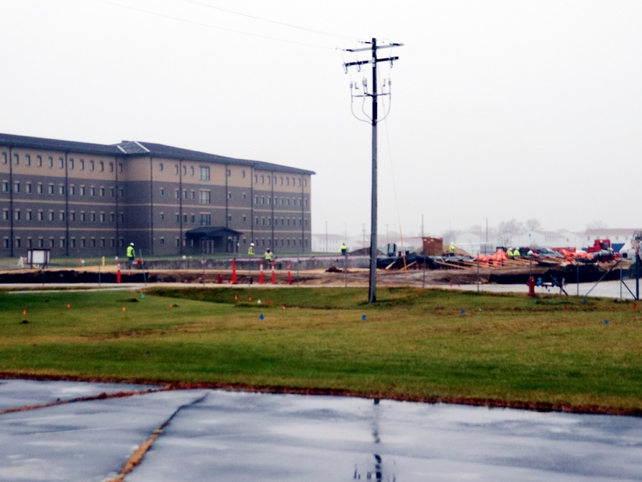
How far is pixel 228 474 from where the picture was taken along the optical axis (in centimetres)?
853

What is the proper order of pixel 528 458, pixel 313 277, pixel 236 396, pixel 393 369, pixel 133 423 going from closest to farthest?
1. pixel 528 458
2. pixel 133 423
3. pixel 236 396
4. pixel 393 369
5. pixel 313 277

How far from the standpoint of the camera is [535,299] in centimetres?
3438

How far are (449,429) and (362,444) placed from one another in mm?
1354

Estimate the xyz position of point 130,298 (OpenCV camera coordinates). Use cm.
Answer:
(-872, 264, 3916)

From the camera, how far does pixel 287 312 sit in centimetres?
3200

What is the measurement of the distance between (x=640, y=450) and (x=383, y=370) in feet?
23.3

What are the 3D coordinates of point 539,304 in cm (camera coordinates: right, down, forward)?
(836, 244, 3263)

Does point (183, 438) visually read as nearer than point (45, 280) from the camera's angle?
Yes

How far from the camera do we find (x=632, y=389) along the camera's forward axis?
43.9 ft

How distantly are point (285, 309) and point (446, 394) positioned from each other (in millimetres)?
20948

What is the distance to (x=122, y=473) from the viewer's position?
8.56m

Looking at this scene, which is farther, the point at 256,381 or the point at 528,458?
the point at 256,381

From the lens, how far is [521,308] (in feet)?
102

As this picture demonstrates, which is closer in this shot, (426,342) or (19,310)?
(426,342)

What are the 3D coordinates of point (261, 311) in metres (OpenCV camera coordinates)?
(-2.30, 2.72, 32.81)

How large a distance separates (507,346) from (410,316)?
10400 mm

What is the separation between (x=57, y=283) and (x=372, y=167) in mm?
27730

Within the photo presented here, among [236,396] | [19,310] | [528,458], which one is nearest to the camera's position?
[528,458]

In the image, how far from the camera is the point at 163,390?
14012 mm

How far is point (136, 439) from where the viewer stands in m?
10.1

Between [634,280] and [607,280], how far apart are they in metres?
2.58

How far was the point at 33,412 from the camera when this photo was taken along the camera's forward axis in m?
12.0
